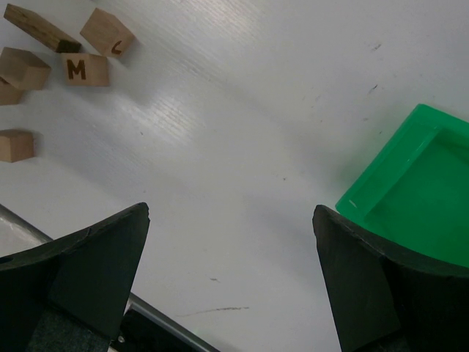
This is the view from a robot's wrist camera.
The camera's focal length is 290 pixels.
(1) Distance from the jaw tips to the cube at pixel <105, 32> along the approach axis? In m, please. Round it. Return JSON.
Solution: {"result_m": 0.19}
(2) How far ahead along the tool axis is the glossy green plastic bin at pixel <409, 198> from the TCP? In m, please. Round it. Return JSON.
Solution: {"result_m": 0.09}
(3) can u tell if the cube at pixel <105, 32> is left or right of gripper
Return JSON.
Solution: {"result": "left"}
